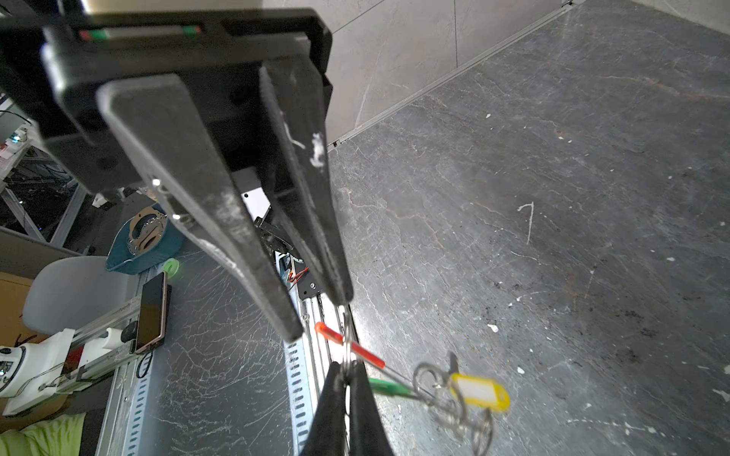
Depth of the point at (73, 67) from the viewer?
=> About 6cm.
Depth of the point at (563, 90) from the viewer?
=> About 47cm.
Depth of the point at (80, 171) from the viewer?
=> About 8cm.
Depth of the point at (211, 376) from the viewer?
=> About 49cm.
Depth of the point at (243, 346) from the viewer?
=> About 49cm.
Depth of the point at (483, 178) from the viewer?
=> About 45cm.
what depth is the point at (86, 439) at
=> About 61cm.
